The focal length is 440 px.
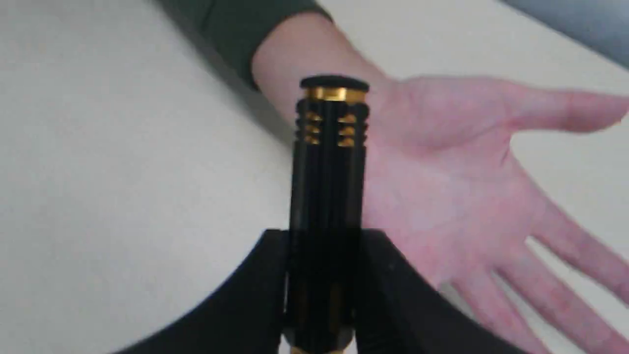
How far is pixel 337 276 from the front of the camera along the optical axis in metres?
0.092

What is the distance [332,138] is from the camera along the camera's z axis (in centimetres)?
10.9

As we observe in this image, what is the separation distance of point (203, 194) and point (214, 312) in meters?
0.259

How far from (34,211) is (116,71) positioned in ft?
0.417

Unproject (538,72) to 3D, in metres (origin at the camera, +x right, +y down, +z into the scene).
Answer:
(0.190, -0.080, 0.375)

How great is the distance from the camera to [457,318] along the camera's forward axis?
0.074m

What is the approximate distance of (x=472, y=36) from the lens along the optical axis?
389mm

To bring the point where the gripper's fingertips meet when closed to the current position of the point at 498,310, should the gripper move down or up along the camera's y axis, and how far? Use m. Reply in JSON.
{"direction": "down", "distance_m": 0.043}

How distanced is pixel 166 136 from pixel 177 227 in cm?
7.5

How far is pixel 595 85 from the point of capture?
371 millimetres

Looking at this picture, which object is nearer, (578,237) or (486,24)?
(578,237)

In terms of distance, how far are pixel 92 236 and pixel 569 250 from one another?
0.294 metres

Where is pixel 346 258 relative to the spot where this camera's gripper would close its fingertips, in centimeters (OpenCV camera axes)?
(0.5, -0.6, -2.3)

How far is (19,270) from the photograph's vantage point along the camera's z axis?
29.9cm

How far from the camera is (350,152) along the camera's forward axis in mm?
111

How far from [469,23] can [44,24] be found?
0.374m

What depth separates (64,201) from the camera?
0.320 meters

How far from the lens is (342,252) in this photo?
106mm

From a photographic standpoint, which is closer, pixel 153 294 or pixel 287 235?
pixel 287 235

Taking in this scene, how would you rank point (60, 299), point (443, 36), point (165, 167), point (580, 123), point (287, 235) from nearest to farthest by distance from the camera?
point (287, 235) < point (580, 123) < point (60, 299) < point (165, 167) < point (443, 36)

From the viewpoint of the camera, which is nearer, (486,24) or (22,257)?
(22,257)

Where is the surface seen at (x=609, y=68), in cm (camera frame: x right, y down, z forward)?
(25.3, -8.4, 37.9)

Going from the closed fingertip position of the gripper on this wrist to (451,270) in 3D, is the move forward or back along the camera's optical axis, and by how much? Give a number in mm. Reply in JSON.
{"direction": "forward", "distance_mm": 93}

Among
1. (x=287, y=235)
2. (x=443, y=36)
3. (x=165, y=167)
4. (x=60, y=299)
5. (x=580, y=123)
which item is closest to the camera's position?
(x=287, y=235)

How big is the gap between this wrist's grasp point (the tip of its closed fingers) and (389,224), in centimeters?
9.9

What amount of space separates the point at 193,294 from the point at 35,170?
15.5 cm

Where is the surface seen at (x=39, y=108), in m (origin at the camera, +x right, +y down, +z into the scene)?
(-0.218, -0.046, 0.350)
